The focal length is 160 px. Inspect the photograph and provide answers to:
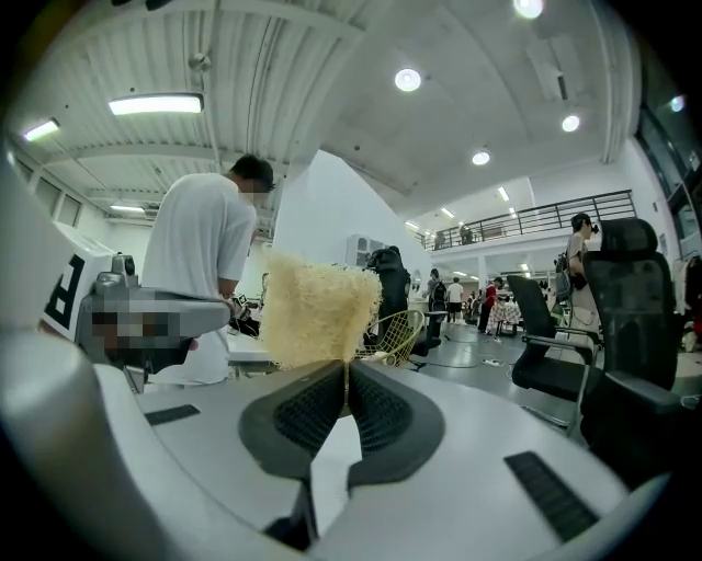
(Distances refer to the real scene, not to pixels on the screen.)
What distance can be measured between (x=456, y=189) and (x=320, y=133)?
228.67 inches

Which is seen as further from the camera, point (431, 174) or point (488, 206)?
point (431, 174)

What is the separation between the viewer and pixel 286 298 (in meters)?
0.112

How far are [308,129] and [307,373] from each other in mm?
2041

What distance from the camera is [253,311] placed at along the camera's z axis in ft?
5.955

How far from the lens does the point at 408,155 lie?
4776 millimetres

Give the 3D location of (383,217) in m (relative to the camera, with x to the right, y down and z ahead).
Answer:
(0.752, -1.373, 3.519)

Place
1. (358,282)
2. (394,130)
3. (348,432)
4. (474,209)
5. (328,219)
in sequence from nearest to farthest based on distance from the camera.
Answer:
1. (358,282)
2. (348,432)
3. (328,219)
4. (394,130)
5. (474,209)

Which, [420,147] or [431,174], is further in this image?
[431,174]

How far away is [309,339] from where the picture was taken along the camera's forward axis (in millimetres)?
112

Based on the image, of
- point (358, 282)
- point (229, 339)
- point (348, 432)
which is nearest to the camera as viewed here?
point (358, 282)

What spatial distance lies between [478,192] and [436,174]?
5.698 feet

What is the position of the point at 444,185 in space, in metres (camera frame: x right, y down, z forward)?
(3.587, -3.526, 5.262)

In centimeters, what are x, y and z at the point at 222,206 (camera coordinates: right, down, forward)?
(-42.3, -24.1, 44.5)

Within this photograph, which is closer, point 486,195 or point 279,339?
point 279,339

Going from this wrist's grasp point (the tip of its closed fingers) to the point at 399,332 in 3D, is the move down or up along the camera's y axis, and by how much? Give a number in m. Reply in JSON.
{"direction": "down", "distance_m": 0.288}

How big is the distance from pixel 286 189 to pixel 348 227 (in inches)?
54.62

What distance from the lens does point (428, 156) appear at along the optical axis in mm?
4593

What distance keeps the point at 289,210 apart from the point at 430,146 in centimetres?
539.4

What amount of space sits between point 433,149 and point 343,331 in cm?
659.1

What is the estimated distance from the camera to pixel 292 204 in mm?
1798

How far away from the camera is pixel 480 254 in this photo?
4467mm

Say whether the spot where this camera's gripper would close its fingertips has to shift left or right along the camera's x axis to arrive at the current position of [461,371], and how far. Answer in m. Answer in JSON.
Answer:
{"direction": "right", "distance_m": 1.291}

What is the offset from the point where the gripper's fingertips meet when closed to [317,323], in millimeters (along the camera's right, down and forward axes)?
(-15, -22, 4)

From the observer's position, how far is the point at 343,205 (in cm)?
292.9

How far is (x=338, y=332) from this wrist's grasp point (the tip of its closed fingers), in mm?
17

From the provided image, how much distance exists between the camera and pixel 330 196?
276.5 cm
